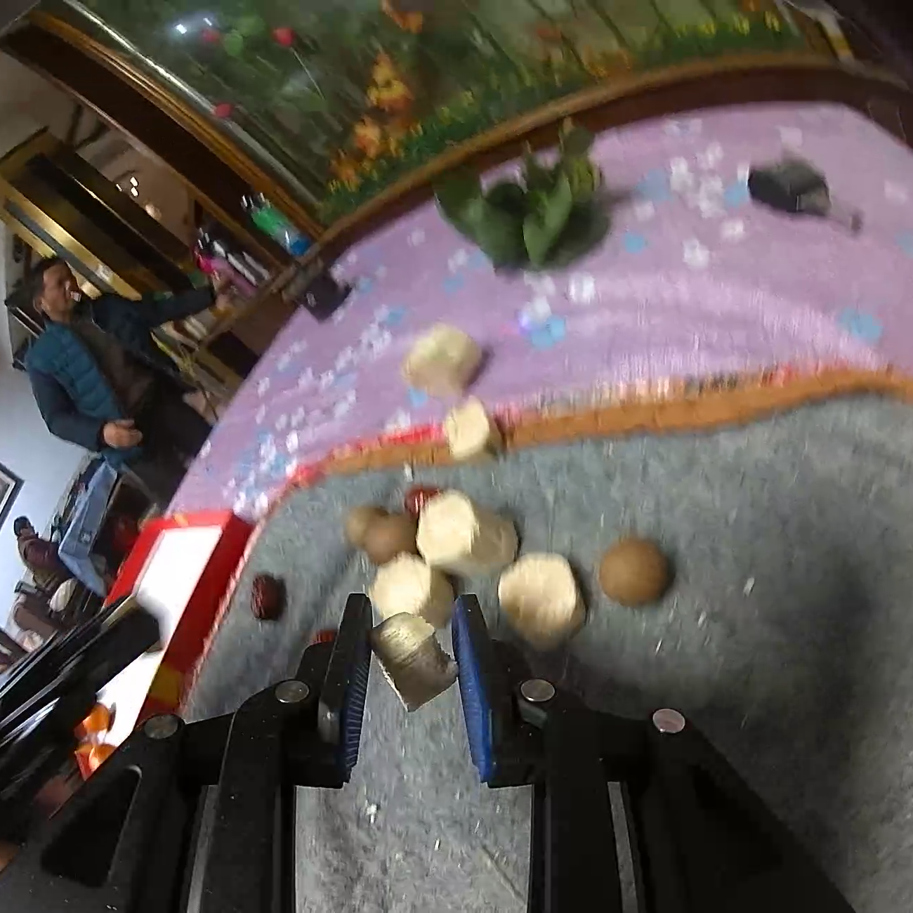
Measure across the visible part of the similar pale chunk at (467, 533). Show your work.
True size ≈ 2.4 cm
Edge pixels: (447, 570), (482, 508)
Size in the image = √((482 − 447)² + (570 − 508)²) = 71 px
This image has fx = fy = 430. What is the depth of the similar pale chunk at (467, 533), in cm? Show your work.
Depth = focal length × true size / size in the image = 430 × 2.4 / 71 = 14.5 cm
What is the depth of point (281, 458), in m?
0.355
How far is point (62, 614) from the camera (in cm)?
284.8
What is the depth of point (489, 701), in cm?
7.2
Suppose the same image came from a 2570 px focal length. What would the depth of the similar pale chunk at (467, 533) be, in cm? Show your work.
Depth = focal length × true size / size in the image = 2570 × 2.4 / 71 = 86.9 cm
